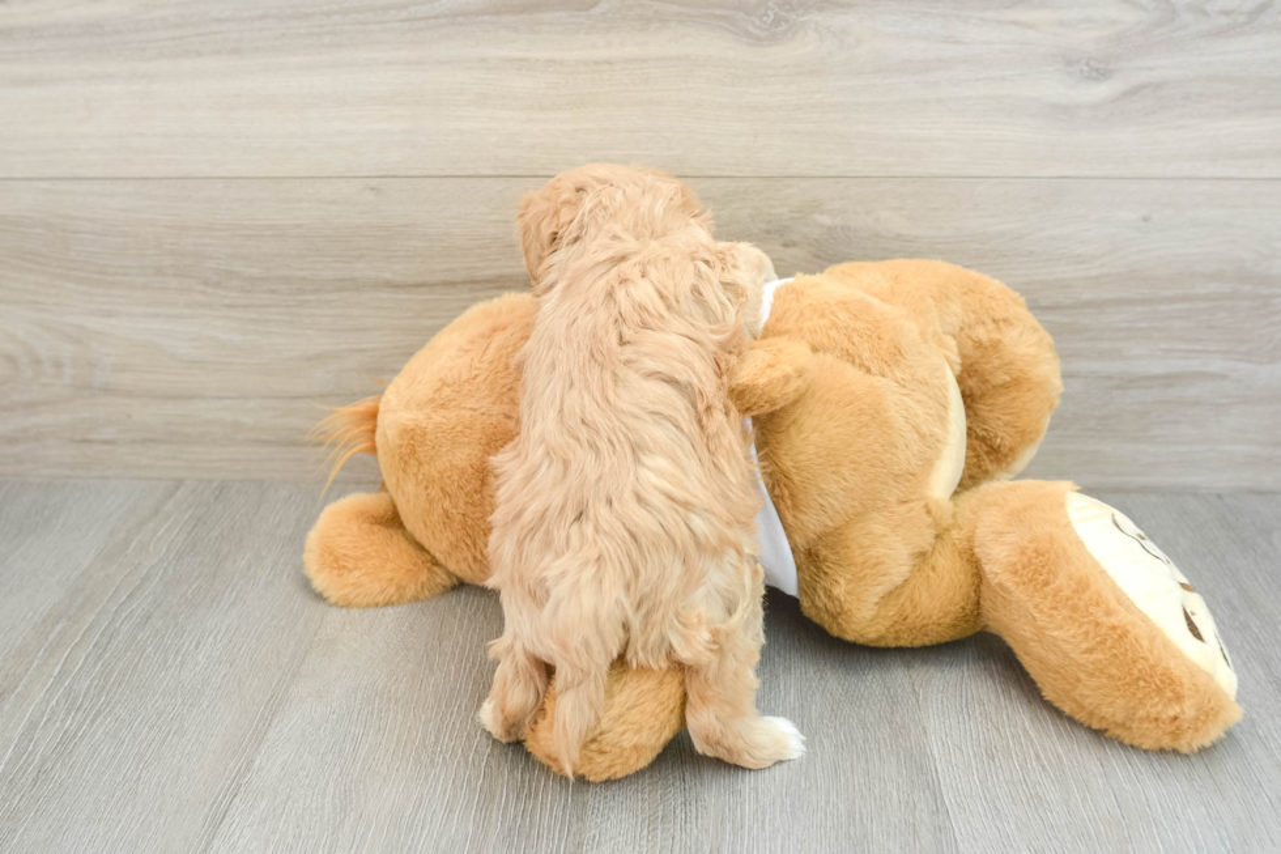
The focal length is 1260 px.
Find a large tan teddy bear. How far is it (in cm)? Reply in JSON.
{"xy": [841, 493], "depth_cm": 64.9}
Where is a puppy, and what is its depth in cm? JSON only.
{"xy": [632, 468], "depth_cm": 58.8}
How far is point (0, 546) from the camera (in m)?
0.858
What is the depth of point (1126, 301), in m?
0.815
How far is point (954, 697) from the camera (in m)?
0.680
